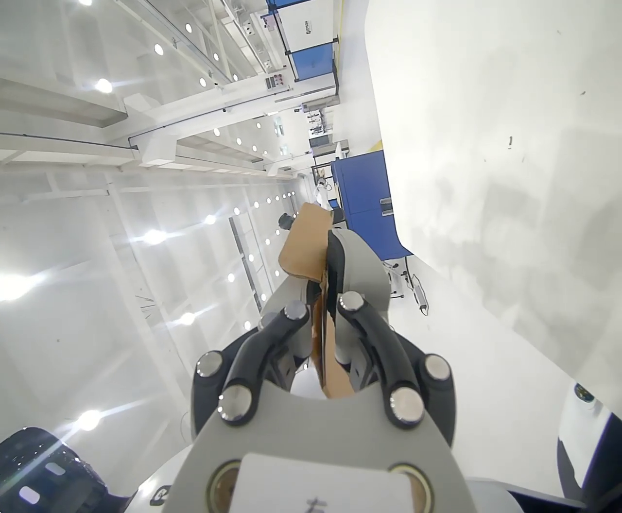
Could you work out the distance between pixel x=159, y=23 and pixel x=109, y=408?
A) 3.01m
B) 1.44m
C) 0.69m
D) 6.29m
Answer:
D)
Tell me how far into the scene pixel x=269, y=214 sits, measured from the camera.
A) 7.17m
B) 3.28m
Answer:
A)
How much more depth does pixel x=159, y=23 have than pixel x=486, y=82?
A) 1.74m
B) 3.62m
C) 0.83m
D) 7.55m
Answer:
B)
For my depth test, please say which of pixel x=213, y=110 and pixel x=109, y=408 is the farther object.
A) pixel x=213, y=110
B) pixel x=109, y=408
Answer:
A)
what depth is pixel x=128, y=169 at
A) 6.83m
B) 2.34m
C) 3.99m
Answer:
C)
